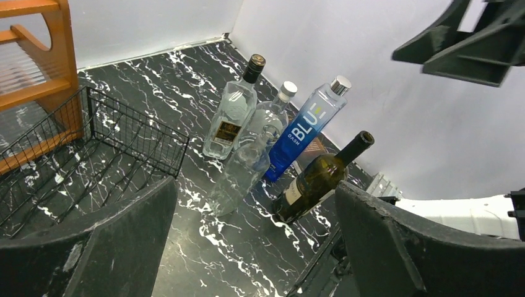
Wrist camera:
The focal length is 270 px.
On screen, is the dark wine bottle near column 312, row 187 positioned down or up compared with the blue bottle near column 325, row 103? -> Down
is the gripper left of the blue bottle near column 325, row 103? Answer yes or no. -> Yes
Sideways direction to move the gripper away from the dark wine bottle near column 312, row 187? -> Left
